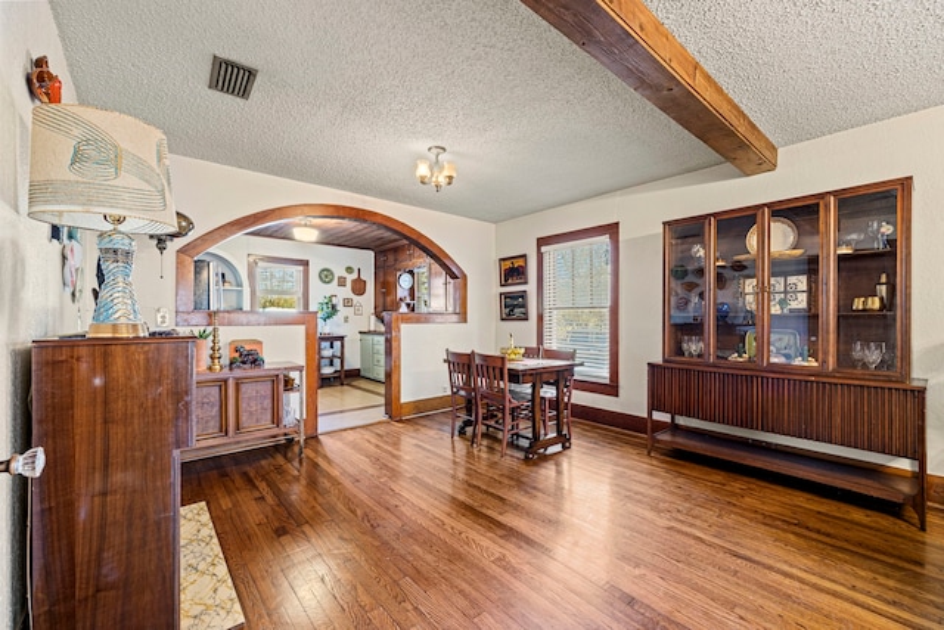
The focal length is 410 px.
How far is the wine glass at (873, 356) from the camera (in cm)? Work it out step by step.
Edge pixels: (873, 341), (873, 370)
Real size ≈ 18.8 cm
Size in pixels = 370 − 341 = 29 px
Depth = focal length × real size / size in pixels = 410 × 18.8 / 29 = 265.8 cm
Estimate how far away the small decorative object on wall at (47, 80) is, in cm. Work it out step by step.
Edge pixels: (45, 55), (45, 103)
Real size ≈ 17.9 cm
Size in pixels = 103 − 55 = 48 px
Depth = focal length × real size / size in pixels = 410 × 17.9 / 48 = 152.9 cm
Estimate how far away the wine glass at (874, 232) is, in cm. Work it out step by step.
Edge pixels: (875, 219), (874, 249)
Real size ≈ 20.0 cm
Size in pixels = √((875 − 874)² + (249 − 219)²) = 30 px
Depth = focal length × real size / size in pixels = 410 × 20.0 / 30 = 273.3 cm
